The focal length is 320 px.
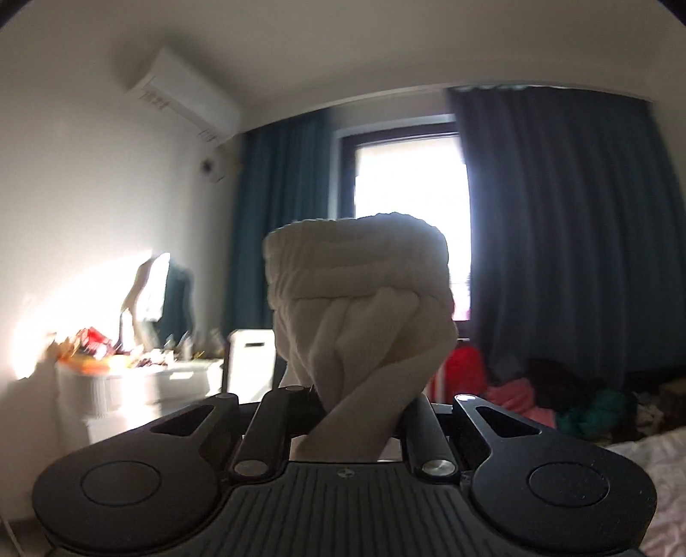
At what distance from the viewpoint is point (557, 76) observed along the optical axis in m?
1.30

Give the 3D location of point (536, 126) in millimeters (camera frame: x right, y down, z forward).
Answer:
(1158, -1044, 1482)

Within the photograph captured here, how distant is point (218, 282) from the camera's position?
2064mm

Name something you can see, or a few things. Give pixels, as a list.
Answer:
- cream knit garment (358, 309)

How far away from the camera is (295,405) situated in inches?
3.74

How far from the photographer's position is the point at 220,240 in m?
2.09

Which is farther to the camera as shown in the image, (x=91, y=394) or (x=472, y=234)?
(x=472, y=234)

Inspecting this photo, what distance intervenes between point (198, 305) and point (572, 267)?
7.231 ft

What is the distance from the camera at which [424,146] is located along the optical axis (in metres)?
1.92

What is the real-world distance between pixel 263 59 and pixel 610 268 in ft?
8.01

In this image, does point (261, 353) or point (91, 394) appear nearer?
point (91, 394)

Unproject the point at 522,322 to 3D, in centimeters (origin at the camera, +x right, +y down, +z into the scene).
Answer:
(91.3, 12.7, 147.5)

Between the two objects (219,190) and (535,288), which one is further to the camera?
(219,190)

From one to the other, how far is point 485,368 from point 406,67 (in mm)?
1919

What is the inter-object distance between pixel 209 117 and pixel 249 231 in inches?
34.51

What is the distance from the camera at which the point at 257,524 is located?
1.71 inches

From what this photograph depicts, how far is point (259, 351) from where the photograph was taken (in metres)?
1.42

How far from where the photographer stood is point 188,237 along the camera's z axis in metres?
1.82
